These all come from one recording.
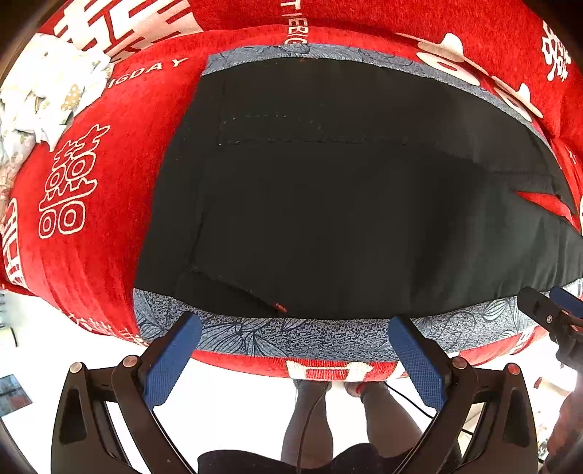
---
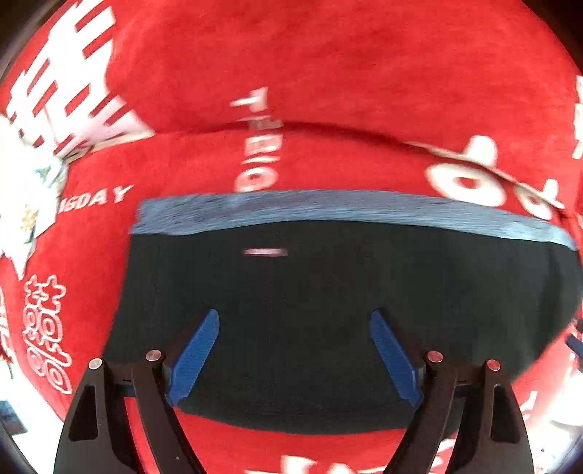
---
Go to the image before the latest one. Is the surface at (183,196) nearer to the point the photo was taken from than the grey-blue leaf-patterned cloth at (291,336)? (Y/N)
N
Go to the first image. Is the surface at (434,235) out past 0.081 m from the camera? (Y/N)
Y
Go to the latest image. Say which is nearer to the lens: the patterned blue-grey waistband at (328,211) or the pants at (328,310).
I'd say the pants.
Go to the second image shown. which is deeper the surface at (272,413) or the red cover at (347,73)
The red cover at (347,73) is the more distant one.
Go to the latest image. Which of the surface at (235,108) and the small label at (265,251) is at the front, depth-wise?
It's the small label at (265,251).
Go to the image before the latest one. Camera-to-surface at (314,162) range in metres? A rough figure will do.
Approximately 0.18 m.
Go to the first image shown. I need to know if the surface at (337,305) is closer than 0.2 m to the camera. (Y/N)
Y
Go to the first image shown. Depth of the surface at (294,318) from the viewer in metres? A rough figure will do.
It's about 0.16 m away.
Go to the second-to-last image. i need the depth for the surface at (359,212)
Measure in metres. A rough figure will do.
Its depth is about 0.17 m.
